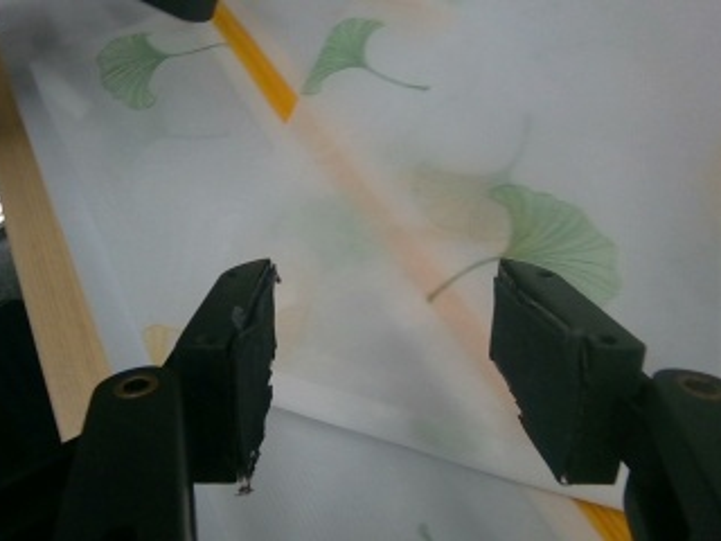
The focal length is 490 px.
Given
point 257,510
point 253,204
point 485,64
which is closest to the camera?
point 257,510

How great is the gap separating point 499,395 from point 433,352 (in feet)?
0.076

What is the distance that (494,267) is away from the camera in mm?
169

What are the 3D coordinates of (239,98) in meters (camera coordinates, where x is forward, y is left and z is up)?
(0.222, 0.055, 0.079)

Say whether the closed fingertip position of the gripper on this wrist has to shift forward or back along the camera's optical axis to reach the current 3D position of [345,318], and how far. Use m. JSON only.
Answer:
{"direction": "forward", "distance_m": 0.054}

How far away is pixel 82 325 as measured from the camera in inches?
7.06

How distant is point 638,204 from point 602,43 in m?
0.084

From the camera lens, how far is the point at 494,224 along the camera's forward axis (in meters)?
0.177

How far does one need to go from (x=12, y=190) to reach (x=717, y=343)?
0.905ft

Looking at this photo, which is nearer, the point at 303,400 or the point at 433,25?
the point at 303,400

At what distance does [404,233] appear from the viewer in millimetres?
179

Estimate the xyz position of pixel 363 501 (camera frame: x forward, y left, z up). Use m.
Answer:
(0.140, -0.001, -0.066)

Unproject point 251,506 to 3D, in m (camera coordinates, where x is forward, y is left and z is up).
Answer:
(0.144, 0.033, -0.070)

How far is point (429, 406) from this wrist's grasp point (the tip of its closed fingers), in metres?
0.054

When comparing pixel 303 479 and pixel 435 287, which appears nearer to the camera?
pixel 303 479

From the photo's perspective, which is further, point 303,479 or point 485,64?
point 485,64

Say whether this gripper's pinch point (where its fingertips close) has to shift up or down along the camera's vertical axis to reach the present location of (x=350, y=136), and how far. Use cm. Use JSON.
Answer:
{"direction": "up", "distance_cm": 6.2}

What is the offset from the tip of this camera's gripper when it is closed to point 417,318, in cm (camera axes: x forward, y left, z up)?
(5.1, -1.4, -1.0)

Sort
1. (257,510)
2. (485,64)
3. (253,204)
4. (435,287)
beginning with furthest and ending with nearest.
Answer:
(485,64), (253,204), (435,287), (257,510)

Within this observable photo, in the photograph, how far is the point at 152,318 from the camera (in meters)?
0.176

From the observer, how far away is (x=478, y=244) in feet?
0.569

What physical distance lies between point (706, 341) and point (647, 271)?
26 mm

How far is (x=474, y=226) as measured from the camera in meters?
0.177

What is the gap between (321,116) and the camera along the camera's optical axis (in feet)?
0.691

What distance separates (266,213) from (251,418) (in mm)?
124

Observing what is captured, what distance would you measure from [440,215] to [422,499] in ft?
0.313

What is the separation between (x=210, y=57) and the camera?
0.237 metres
